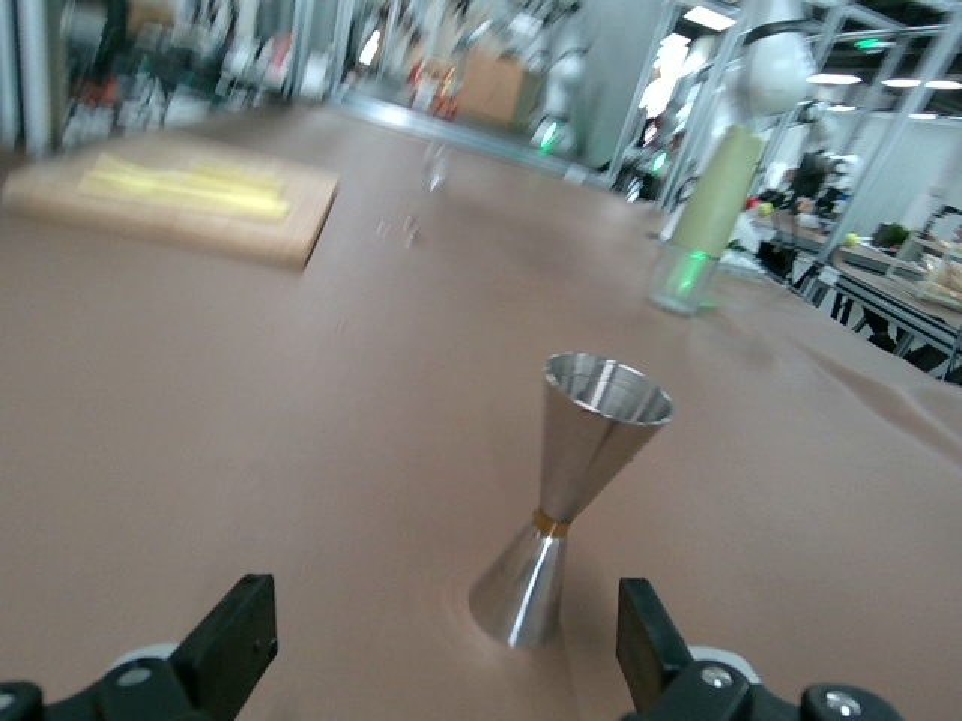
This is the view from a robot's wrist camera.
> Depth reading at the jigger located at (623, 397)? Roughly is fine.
Its depth is about 0.22 meters.
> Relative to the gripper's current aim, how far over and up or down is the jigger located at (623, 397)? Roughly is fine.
0.06 meters right and 0.05 meters up, then it's aligned.
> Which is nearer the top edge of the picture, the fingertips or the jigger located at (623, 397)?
The jigger located at (623, 397) is nearer the top of the picture than the fingertips.
